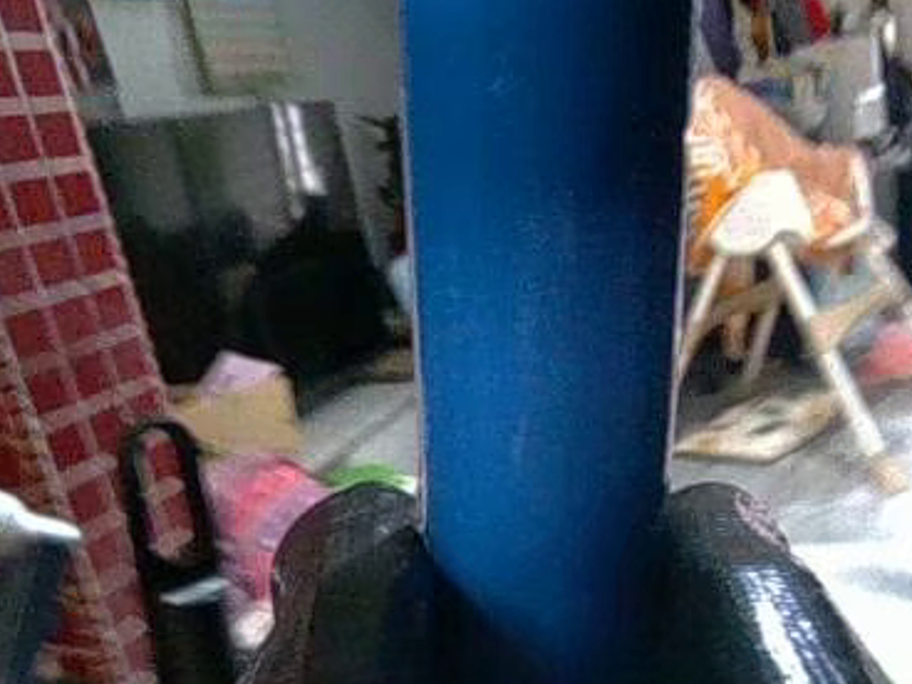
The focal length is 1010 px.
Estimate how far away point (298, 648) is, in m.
0.07
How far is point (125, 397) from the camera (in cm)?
94.9
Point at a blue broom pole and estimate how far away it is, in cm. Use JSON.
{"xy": [548, 3], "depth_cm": 6.5}
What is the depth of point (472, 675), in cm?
8.5
